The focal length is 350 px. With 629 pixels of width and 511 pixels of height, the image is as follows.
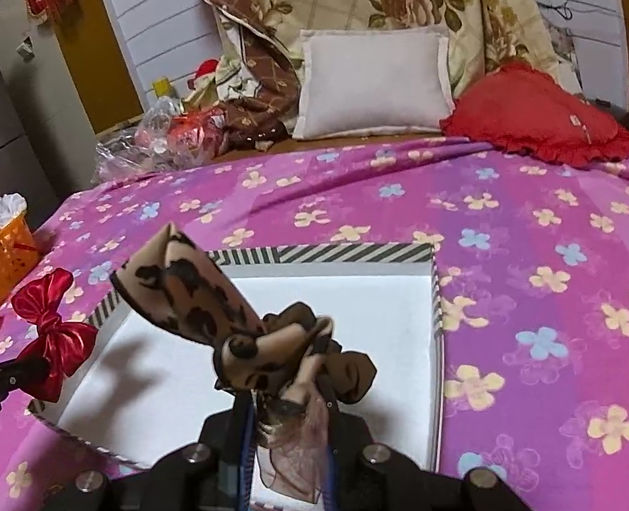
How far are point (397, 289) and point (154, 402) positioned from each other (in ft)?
0.753

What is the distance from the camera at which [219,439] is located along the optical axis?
0.079 m

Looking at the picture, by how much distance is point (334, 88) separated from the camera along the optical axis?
83.5 cm

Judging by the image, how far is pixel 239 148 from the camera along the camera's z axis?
3.068 ft

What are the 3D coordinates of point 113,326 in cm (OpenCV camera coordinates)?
(-21.8, 7.3, 32.9)

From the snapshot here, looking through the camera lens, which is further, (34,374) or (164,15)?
(164,15)

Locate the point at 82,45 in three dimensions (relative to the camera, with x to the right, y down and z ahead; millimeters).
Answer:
(-921, -924, 1035)

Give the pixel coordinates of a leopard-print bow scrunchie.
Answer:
(238,327)

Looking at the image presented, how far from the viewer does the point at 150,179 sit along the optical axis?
81.9cm

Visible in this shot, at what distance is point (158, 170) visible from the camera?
87.9 centimetres

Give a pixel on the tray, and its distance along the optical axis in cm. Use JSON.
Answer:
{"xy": [342, 252], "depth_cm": 31.9}

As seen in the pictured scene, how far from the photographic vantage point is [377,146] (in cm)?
60.5

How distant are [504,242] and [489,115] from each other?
1.256 feet

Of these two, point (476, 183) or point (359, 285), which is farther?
point (476, 183)

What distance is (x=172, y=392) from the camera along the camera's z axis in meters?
0.254

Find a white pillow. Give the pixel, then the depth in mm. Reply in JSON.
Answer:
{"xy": [373, 80], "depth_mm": 796}

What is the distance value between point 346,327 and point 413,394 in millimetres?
83

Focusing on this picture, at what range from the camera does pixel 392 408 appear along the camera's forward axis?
0.212 m

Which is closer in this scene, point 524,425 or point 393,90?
point 524,425

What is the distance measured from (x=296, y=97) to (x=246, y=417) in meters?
0.933
